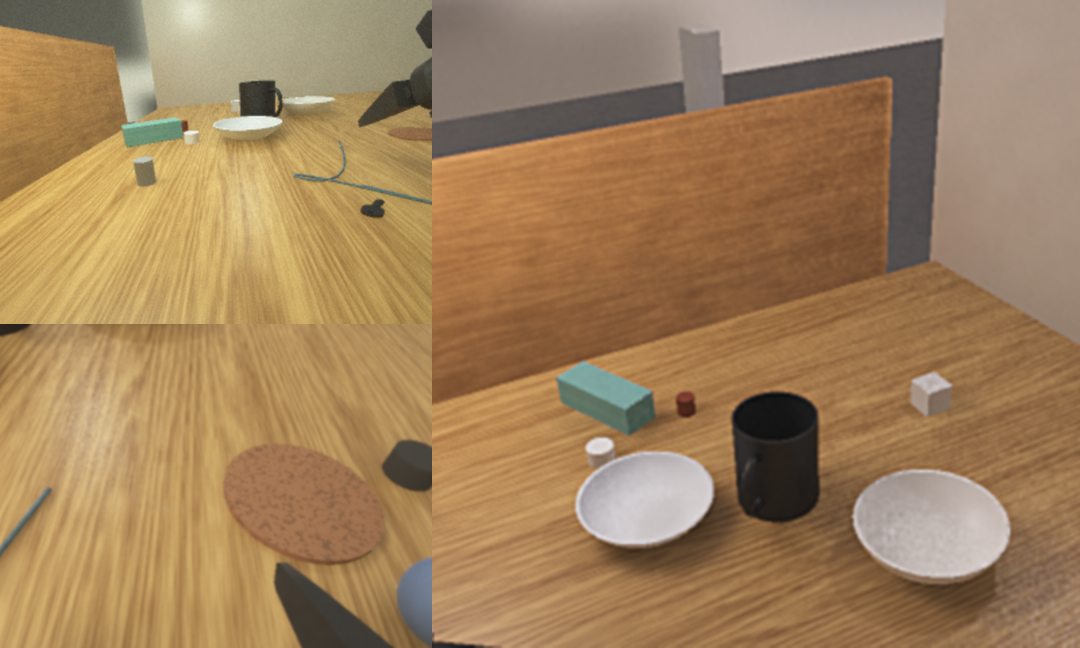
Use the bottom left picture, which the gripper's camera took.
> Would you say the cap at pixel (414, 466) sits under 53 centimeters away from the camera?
yes
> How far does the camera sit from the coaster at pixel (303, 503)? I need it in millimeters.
225 millimeters or so.
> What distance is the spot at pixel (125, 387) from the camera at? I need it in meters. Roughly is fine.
About 0.29 meters.
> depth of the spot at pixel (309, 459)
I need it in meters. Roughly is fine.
I'd estimate 0.26 meters.
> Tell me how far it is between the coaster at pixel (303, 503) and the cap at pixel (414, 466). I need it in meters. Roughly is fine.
That's roughly 0.07 meters.
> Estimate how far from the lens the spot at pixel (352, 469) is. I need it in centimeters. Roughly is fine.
I'd say 26 centimeters.
